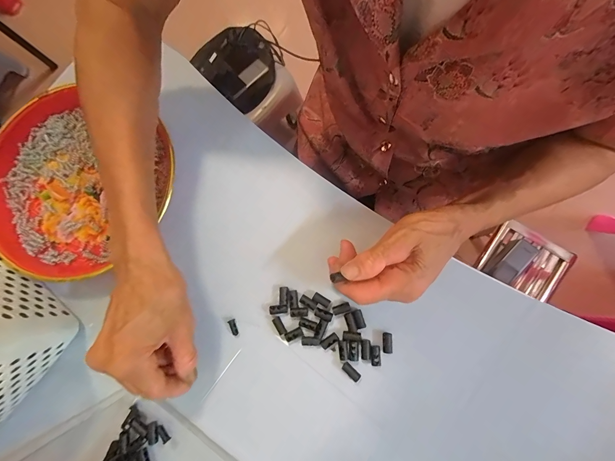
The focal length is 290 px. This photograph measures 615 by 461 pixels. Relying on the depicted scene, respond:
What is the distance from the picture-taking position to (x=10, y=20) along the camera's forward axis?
1439 millimetres

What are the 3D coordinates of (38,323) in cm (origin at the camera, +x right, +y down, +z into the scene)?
(-25.2, 8.7, 26.9)

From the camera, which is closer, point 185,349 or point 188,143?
point 185,349

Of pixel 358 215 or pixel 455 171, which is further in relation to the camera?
pixel 455 171

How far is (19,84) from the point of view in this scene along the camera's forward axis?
53.02 inches

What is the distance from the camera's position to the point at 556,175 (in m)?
0.28

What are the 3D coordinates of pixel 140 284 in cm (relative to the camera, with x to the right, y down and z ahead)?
(-13.0, 4.2, 22.3)

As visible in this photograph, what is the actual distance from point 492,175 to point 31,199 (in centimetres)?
54.8

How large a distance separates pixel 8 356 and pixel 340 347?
0.29 m

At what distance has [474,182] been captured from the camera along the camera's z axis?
0.36m

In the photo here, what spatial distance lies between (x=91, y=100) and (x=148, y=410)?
0.961ft

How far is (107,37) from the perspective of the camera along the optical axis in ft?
0.76

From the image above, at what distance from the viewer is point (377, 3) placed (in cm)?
18.0

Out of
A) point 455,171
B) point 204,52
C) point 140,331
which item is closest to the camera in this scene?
point 140,331

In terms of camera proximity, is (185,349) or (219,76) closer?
(185,349)

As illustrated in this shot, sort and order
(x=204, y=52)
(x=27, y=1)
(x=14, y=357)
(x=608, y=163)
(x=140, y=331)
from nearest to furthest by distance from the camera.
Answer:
(x=140, y=331) < (x=14, y=357) < (x=608, y=163) < (x=204, y=52) < (x=27, y=1)

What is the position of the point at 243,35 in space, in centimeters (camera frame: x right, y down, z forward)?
(-17.1, -52.1, 76.7)

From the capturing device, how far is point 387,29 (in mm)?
195

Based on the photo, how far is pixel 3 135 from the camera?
1.079 feet

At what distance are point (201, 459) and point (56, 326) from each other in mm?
195

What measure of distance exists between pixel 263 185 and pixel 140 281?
17.7 centimetres

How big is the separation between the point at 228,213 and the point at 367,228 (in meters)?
0.16

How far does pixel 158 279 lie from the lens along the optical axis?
228 millimetres
